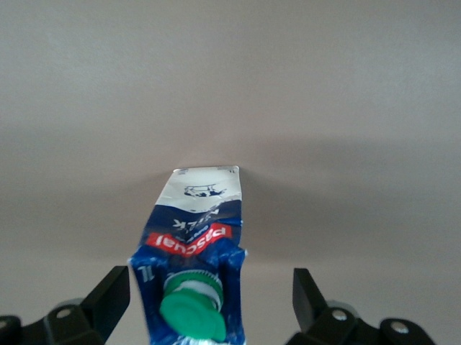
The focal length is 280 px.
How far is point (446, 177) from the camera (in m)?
0.327
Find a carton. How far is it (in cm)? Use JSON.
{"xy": [196, 233], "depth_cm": 17.0}
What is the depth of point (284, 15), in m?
0.279
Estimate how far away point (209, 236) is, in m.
0.162
